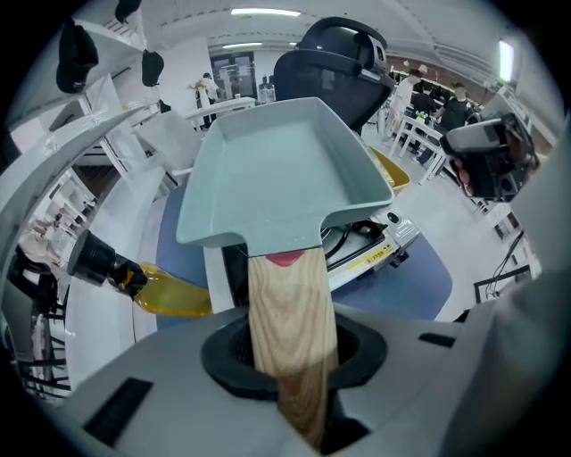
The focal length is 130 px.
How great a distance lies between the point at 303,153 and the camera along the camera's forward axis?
144mm

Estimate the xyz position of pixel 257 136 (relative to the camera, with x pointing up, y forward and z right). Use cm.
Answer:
(12.8, 16.0, -4.1)

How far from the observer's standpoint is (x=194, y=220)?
0.116 m

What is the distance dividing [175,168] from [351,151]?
0.887m

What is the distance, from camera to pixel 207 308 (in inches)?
6.20

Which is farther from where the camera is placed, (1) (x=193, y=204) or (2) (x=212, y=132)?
(2) (x=212, y=132)

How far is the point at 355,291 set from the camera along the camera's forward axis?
0.202 meters

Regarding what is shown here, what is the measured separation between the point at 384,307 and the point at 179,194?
58.3 centimetres

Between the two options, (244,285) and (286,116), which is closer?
(244,285)

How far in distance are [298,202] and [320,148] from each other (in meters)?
0.079

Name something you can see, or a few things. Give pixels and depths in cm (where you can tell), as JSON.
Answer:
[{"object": "handle", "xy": [288, 307]}, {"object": "pan", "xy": [286, 170], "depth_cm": 13.9}, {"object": "stove", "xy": [379, 240], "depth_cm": 17.0}]

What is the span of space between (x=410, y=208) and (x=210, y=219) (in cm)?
184.8

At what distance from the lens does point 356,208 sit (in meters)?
0.090

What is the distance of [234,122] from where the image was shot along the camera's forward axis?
153mm

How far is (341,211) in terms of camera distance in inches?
3.63

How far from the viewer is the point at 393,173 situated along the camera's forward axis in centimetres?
20.7

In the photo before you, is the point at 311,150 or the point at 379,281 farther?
the point at 379,281

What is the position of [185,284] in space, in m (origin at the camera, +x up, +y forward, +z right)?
(-0.061, 0.122, -0.114)
